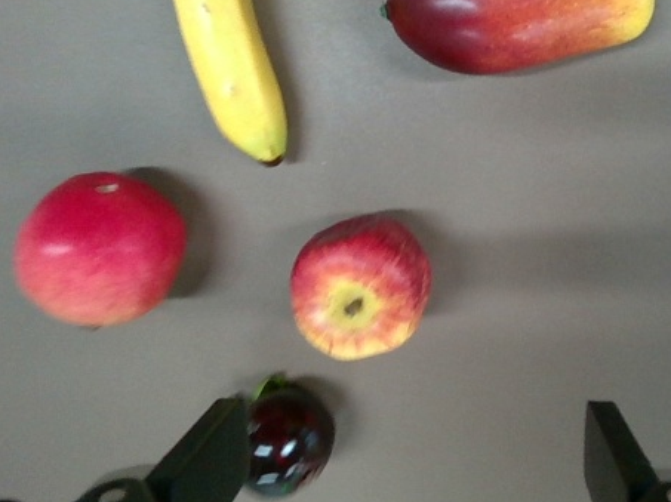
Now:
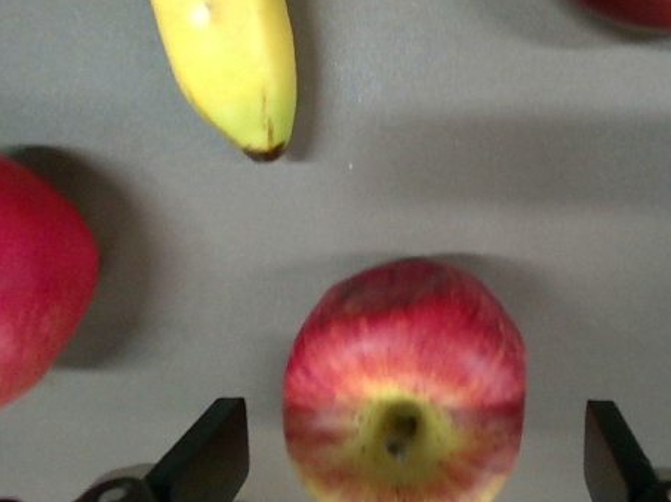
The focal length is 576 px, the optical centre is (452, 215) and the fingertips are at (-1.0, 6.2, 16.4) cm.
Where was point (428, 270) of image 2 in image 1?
[367, 220]
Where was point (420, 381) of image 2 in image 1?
[356, 275]
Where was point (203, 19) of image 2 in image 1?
[228, 95]
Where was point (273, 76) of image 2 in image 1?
[270, 120]
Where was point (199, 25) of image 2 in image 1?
[226, 98]
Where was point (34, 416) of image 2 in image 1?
[158, 327]
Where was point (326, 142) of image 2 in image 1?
[308, 150]
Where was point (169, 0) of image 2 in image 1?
[209, 85]
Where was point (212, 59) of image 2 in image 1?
[236, 116]
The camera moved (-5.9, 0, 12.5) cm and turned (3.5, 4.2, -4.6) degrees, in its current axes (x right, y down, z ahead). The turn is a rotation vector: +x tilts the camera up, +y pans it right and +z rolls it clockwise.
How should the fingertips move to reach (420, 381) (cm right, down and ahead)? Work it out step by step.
Match in image 1: (356, 275)
Lens distortion: small
With the camera's turn undone = (356, 275) rotated by (-3.5, -4.2, 4.6) degrees = (305, 302)
Disparity in x = 305 - 420 = -115 px
Pixels from centre = 305 - 452 = -147 px
Depth = (focal length * move right - pixels from centre * move ahead) / disparity = (576 * (-5.9) - (-147) * 12.5) / (-115) = (-3398.4 - (-1837.5)) / (-115) = -1560.9 / (-115) = 13.6 cm
Right of the camera = (x - centre x) * depth / focal length = (420 - 452) * 13.6 / 576 = -0.8 cm
Down from the camera = (y - centre y) * depth / focal length = (381 - 215) * 13.6 / 576 = 3.9 cm
Offset = (right, down, depth) - fingertips = (-0.8, 3.9, 13.6) - (-1.0, 6.2, 16.4) = (0.2, -2.3, -2.8) cm
Is that point where the fingertips would close? no
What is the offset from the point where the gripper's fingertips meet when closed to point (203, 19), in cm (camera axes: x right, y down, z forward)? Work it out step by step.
Match in image 1: (228, 95)
Lens distortion: small
With the camera's turn undone = (228, 95) rotated by (-3.5, -4.2, 4.6) degrees = (190, 109)
Disparity in y = 109 - 19 = 90 px
Pixels from centre = 109 - 215 = -106 px
Depth = (focal length * move down - pixels from centre * move ahead) / disparity = (576 * 0 - (-106) * 12.5) / 90 = (0 - (-1325)) / 90 = 1325 / 90 = 14.7 cm
Right of the camera = (x - centre x) * depth / focal length = (203 - 452) * 14.7 / 576 = -6.4 cm
Down from the camera = (y - centre y) * depth / focal length = (19 - 215) * 14.7 / 576 = -5.0 cm
Offset = (right, down, depth) - fingertips = (-6.4, -5.0, 14.7) - (-1.0, 6.2, 16.4) = (-5.4, -11.2, -1.7) cm
Is that point where the fingertips would close? no
